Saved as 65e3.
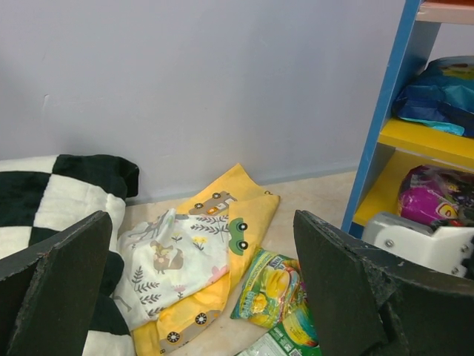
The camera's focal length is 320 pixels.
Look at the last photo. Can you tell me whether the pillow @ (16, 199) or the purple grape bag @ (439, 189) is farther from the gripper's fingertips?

The pillow

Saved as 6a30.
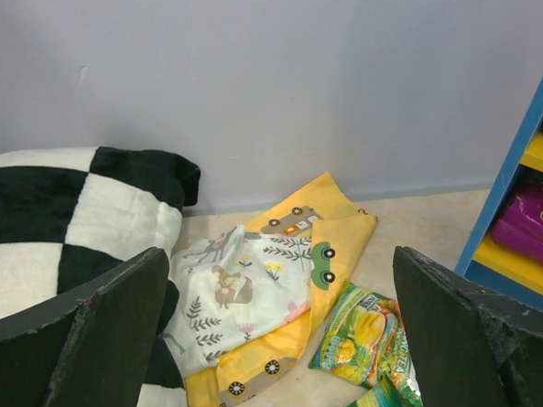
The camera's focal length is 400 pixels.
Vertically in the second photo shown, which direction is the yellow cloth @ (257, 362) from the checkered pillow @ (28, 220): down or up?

Down

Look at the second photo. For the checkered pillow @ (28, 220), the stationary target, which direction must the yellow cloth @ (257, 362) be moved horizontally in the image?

Left

